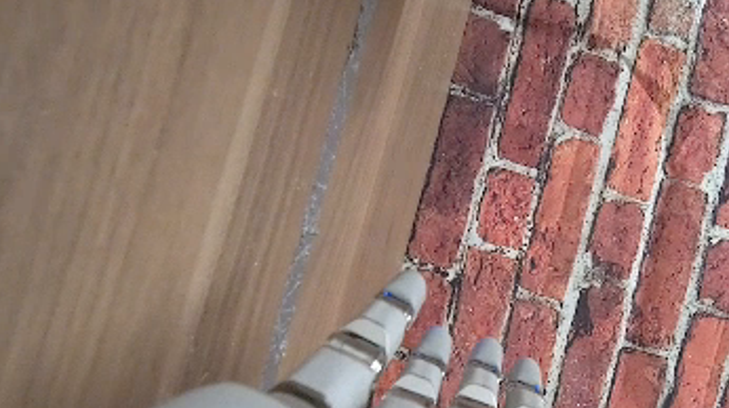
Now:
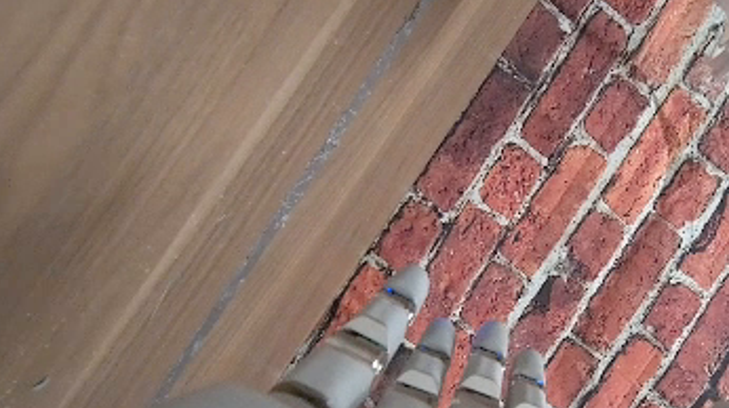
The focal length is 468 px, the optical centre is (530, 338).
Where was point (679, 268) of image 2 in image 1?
[715, 224]
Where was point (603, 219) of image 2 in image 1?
[616, 207]
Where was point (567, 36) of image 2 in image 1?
[512, 35]
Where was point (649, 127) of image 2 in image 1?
[630, 91]
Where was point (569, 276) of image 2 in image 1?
[603, 281]
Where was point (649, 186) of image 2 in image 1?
[652, 152]
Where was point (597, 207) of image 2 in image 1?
[605, 197]
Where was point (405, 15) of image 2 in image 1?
[347, 44]
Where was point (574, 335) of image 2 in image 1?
[629, 342]
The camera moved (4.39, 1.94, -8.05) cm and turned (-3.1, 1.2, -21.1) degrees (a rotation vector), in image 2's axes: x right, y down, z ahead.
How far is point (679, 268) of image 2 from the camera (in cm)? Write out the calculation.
Same point in image 1: (715, 224)
Lens distortion: small, but non-square pixels can throw off triangulation
Depth by eye: about 65.5 cm
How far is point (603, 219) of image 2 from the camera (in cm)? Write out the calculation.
Same point in image 1: (616, 207)
Lens distortion: small, but non-square pixels can throw off triangulation
Depth by eye: about 64.4 cm
